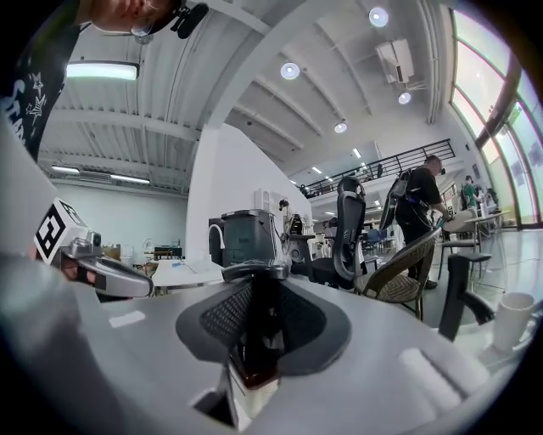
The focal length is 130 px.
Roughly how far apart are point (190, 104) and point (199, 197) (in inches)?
58.10

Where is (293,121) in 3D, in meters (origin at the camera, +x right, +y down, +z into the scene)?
(1.198, -4.374, 5.183)

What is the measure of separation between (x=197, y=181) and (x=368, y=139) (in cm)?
643.7

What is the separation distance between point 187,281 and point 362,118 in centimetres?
736.1

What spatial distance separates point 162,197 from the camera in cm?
369.1

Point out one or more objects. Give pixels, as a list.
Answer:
- dark bottle [253,348]

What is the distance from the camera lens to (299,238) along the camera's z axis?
3.197 feet

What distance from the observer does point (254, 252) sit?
49.51 inches

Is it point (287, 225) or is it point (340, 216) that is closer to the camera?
point (340, 216)

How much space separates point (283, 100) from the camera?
4.033 m

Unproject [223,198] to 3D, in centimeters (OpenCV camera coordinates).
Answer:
(-88.5, -31.8, 244.7)

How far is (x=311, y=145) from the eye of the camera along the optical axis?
624.5cm

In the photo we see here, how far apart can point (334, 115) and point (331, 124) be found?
0.535 meters

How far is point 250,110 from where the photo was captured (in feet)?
14.633

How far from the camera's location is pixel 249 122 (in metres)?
5.015

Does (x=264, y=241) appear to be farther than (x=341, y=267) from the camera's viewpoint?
Yes

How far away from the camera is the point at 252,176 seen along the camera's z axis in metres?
3.078

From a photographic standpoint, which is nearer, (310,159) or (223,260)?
(223,260)
